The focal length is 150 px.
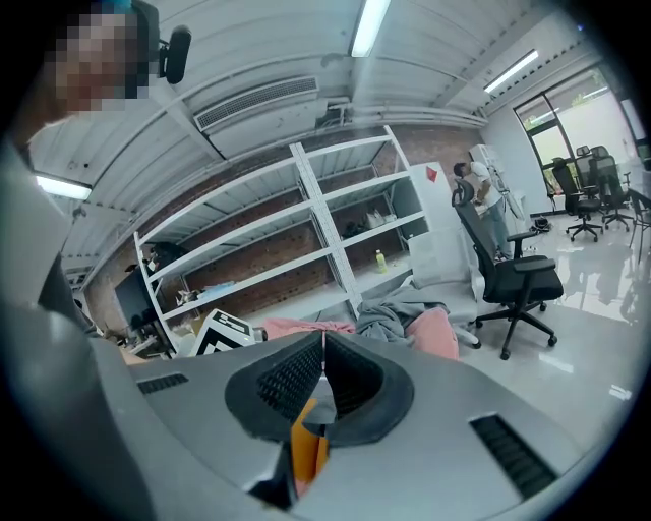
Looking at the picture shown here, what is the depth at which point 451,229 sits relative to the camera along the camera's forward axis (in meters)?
1.044

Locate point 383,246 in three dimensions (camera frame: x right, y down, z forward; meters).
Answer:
(0.788, -0.136, 2.017)

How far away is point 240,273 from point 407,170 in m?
2.260

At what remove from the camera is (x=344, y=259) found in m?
1.274

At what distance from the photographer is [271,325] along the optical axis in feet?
1.814

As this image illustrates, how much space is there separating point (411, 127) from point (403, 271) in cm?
268.6

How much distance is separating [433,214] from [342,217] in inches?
42.29

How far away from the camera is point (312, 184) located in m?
1.225

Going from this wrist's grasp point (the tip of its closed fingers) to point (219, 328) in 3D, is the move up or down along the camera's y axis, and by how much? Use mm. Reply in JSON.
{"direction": "down", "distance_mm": 27}

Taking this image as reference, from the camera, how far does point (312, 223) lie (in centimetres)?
189.7

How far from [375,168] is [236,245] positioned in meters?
2.108

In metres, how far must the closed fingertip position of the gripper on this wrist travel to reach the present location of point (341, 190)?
1.325

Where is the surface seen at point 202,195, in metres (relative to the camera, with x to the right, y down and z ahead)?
(-1.708, -0.843, 1.706)

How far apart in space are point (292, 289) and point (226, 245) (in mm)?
946

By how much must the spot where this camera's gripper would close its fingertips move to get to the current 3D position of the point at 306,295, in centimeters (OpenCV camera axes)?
(-22.4, 40.7, 166.6)

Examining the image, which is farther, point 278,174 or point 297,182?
point 297,182

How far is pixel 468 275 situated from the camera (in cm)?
94.4

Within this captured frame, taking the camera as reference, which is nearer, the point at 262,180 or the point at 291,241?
the point at 262,180

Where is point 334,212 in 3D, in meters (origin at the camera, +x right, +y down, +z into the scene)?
(0.100, -0.566, 1.902)

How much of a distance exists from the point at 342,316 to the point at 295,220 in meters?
1.271

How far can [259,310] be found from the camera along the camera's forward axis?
1.814m

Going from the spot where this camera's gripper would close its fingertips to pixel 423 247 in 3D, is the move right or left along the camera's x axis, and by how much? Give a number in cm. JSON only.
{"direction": "right", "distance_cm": 86.4}

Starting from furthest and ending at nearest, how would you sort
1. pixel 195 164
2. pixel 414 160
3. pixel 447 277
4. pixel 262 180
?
1. pixel 414 160
2. pixel 195 164
3. pixel 262 180
4. pixel 447 277

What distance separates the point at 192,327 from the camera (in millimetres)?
1347

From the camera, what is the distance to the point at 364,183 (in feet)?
4.239

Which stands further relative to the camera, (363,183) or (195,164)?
(195,164)

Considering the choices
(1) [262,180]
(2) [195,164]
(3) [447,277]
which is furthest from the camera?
(2) [195,164]
